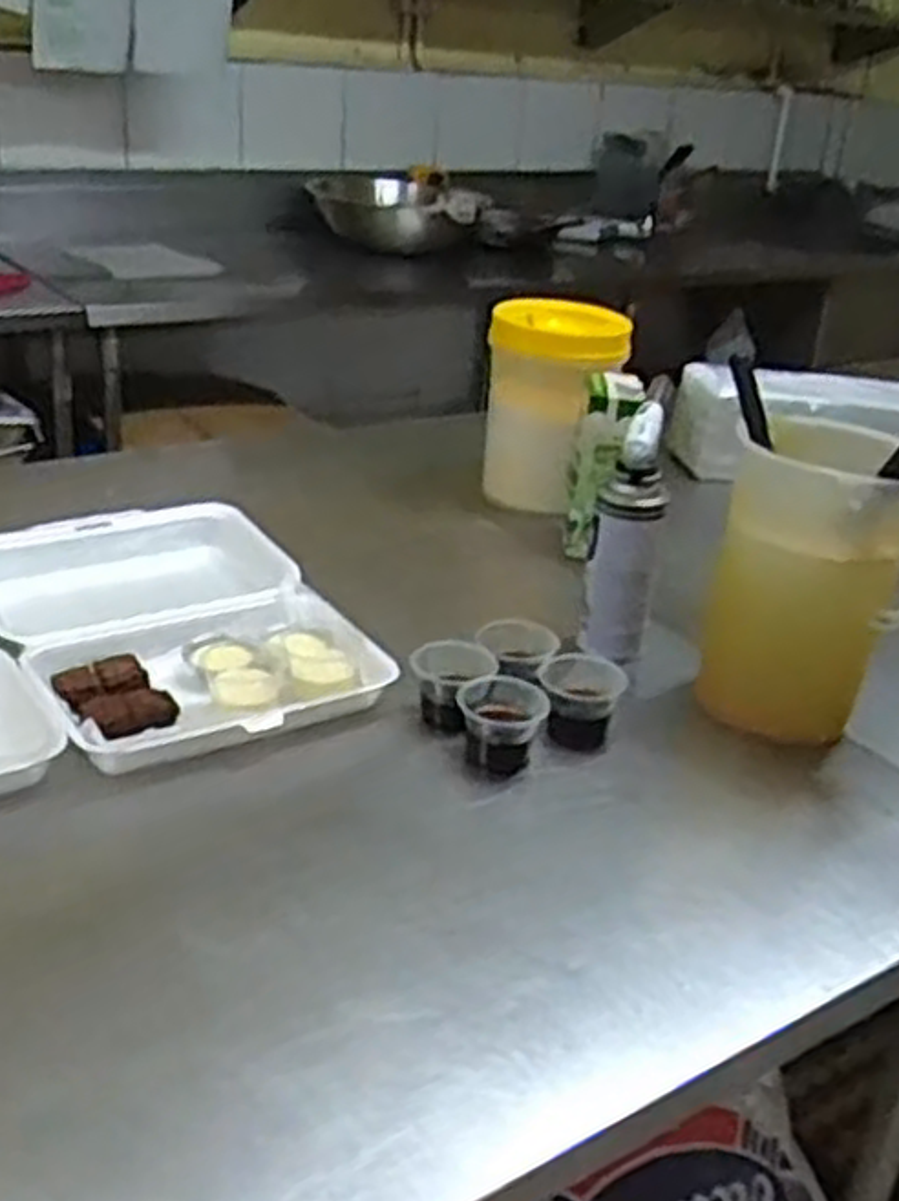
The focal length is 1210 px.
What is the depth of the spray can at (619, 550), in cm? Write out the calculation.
Opposite edges: (651, 400), (606, 661)
Real size ≈ 24.3 cm
Size in the image = √((651 - 606)² + (661 - 400)²) = 265 px
Distance = focal length × real size / size in the image = 1210 × 24.3 / 265 = 111.0 cm
